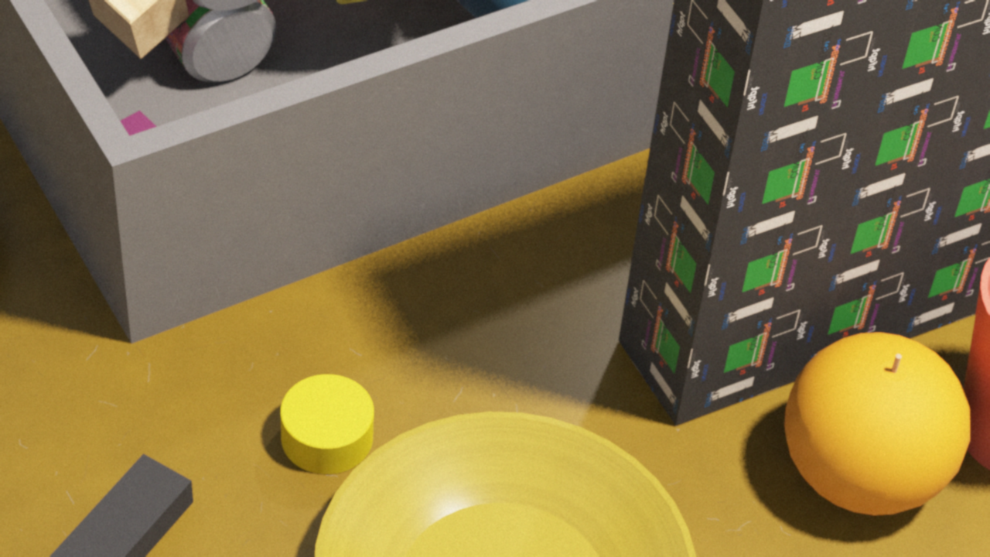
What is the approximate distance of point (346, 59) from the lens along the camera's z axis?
3.725 ft

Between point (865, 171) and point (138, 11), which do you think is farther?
point (138, 11)

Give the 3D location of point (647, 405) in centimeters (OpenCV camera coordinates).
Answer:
(7.2, 6.0, 99.8)

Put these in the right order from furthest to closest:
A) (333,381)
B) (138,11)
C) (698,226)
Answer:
(138,11), (333,381), (698,226)

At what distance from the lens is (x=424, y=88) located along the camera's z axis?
0.98 m

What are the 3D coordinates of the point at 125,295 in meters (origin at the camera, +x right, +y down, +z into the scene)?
(-0.170, 0.008, 0.979)

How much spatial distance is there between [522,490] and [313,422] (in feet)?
0.32

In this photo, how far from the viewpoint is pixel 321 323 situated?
1.02 m

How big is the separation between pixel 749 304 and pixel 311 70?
0.31 metres

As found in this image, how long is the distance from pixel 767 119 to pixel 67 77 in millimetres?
316

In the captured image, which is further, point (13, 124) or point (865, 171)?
point (13, 124)

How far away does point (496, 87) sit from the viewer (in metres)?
1.01

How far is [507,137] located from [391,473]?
0.631 feet

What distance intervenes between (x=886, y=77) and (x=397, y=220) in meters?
0.28

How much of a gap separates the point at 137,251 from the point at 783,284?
29.0cm

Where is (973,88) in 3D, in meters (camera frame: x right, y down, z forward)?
(0.202, -0.080, 0.901)

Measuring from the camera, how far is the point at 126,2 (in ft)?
3.41

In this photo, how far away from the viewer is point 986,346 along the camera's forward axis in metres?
0.93

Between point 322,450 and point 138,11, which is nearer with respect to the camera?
point 322,450

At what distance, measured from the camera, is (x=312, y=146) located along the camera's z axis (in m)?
0.97

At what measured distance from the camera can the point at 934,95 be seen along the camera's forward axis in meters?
0.89

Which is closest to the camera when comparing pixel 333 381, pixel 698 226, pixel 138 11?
pixel 698 226

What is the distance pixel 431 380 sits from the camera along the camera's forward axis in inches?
39.37
